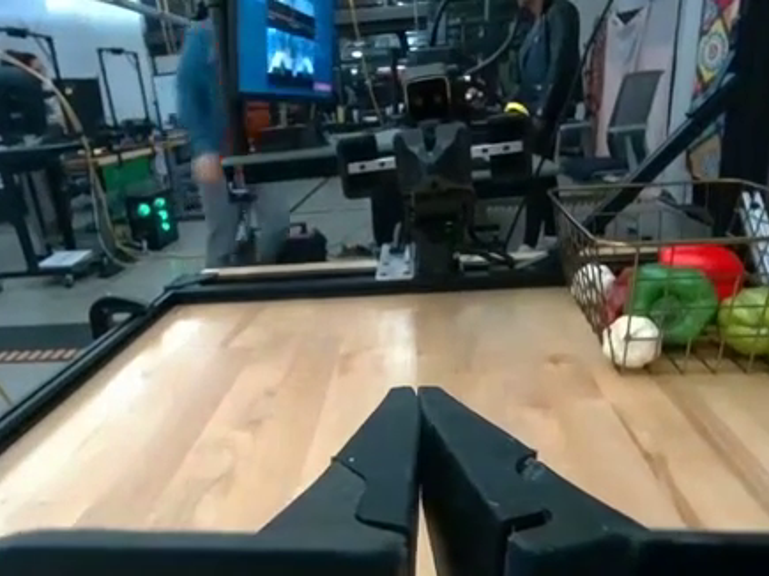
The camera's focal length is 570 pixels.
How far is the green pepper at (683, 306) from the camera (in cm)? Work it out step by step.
Physical size ~ 7.3 cm
Edges: (631, 295), (714, 313)
Size in pixels = sqrt((714 - 631)**2 + (313 - 295)**2) = 85 px
Depth = focal length * physical size / size in pixels = 570 * 7.3 / 85 = 49.0 cm
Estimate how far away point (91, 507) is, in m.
0.387
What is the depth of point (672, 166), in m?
0.717
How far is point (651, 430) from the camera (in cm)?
41.7
